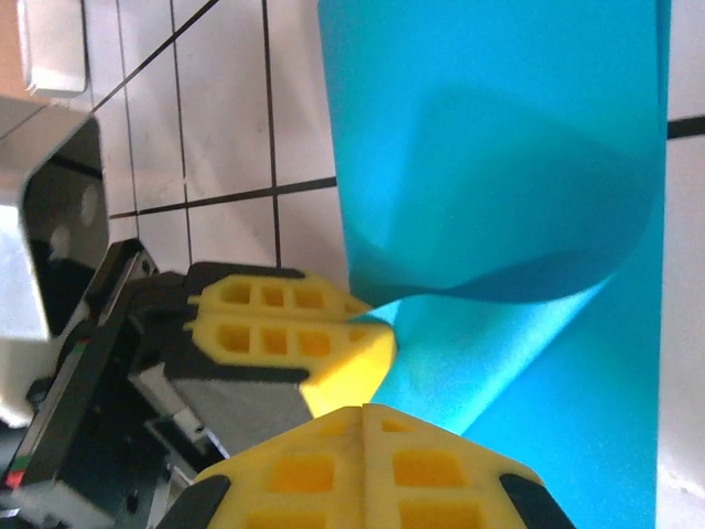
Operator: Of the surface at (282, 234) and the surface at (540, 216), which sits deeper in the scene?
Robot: The surface at (282, 234)
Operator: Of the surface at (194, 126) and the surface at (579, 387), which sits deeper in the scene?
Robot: The surface at (194, 126)
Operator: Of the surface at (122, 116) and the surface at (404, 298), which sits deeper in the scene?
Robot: The surface at (122, 116)
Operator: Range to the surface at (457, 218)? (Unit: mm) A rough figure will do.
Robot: Approximately 126mm
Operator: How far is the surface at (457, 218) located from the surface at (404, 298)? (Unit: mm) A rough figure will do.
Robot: Approximately 32mm
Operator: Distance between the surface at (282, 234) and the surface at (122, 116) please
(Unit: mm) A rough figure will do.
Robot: Approximately 237mm
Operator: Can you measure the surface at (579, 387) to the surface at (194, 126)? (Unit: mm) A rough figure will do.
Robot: Approximately 234mm
